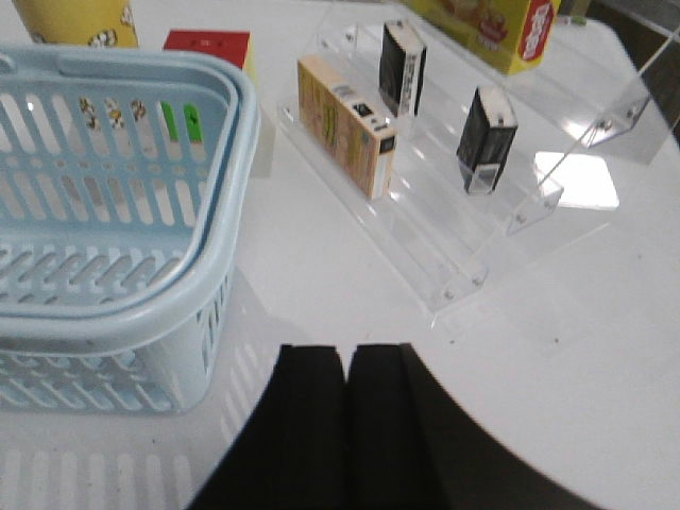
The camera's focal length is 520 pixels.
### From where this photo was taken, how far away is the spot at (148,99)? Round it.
about 38 centimeters

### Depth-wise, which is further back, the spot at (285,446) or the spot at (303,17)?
the spot at (303,17)

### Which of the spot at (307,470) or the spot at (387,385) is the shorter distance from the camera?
the spot at (307,470)

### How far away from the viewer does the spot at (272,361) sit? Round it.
about 42 centimeters

